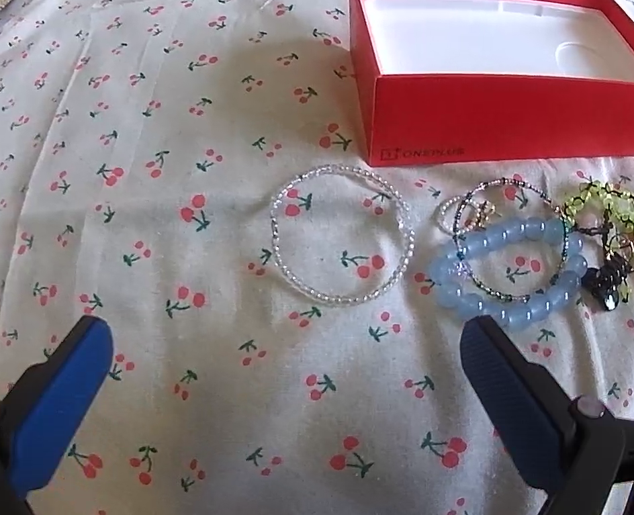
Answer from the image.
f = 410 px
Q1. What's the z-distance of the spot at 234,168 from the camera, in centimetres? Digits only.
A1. 19.2

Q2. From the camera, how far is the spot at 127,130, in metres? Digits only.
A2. 0.210

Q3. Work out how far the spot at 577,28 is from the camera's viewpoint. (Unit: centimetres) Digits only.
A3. 18.3

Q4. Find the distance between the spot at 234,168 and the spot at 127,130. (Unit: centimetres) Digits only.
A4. 7.6

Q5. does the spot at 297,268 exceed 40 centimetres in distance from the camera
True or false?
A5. False

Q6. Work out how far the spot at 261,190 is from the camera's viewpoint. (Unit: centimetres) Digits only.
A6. 18.6

